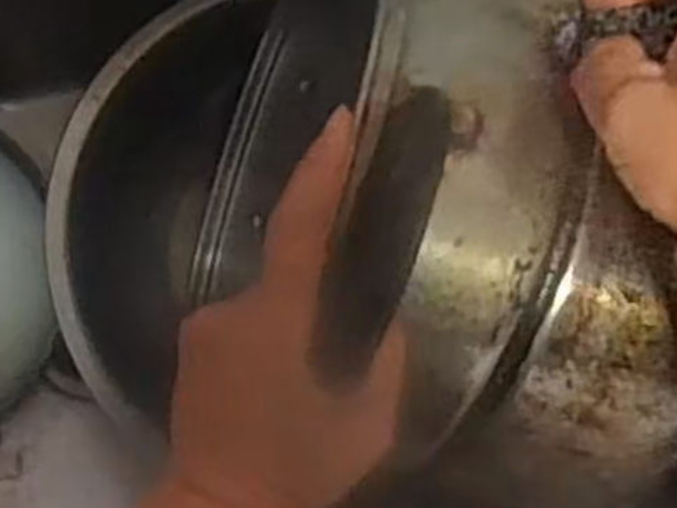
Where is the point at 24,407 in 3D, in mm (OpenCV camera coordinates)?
(-205, 102, 608)

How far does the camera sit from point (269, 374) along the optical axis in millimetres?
323

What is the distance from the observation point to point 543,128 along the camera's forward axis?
370mm

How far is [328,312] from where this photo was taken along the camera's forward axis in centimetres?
31.3

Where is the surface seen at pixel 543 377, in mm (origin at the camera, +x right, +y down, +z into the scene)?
(69, 44, 387)

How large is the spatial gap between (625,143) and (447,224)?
6.2 centimetres

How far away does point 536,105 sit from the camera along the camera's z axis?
37.0 cm

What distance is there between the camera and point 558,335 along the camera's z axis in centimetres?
38.1

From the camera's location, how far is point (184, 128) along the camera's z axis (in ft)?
2.10

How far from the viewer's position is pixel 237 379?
33.1 cm

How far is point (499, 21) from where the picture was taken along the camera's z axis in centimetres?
37.8

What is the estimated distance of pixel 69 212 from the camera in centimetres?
54.8

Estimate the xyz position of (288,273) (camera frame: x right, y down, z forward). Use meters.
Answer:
(-0.018, 0.006, 0.323)
